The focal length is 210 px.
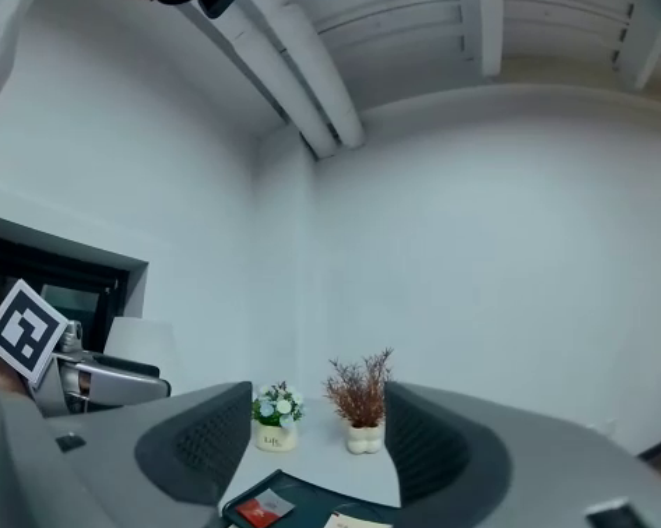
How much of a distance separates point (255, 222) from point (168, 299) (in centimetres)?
73.6

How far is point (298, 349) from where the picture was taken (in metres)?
0.988

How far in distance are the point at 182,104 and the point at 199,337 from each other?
1.324 m

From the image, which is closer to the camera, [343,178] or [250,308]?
[250,308]

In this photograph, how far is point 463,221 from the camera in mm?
1017

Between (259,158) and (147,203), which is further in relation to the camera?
(259,158)

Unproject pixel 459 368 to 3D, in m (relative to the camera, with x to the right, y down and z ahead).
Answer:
(0.626, 0.490, 0.860)

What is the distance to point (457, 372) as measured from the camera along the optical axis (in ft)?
2.814

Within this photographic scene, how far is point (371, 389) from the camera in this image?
46.8 cm

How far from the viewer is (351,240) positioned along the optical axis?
1.268 m

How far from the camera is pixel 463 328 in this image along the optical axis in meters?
0.903

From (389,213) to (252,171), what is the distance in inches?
40.02

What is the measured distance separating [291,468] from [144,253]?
93.0 cm

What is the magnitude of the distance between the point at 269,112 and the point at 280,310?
4.632 feet

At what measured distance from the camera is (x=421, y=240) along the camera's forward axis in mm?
1095

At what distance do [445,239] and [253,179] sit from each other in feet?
4.316

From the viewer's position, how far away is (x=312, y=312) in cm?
115.2

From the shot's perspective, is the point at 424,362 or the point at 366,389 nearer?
the point at 366,389

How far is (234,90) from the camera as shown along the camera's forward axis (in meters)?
1.128

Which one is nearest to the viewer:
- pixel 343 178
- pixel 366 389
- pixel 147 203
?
pixel 366 389

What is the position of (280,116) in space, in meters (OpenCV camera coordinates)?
(-0.364, -1.115, 1.395)

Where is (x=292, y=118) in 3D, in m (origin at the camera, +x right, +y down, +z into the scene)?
(-0.233, -0.947, 1.210)

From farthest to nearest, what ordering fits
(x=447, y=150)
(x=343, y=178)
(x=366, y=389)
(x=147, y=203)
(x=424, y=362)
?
(x=343, y=178) > (x=447, y=150) > (x=424, y=362) > (x=147, y=203) > (x=366, y=389)
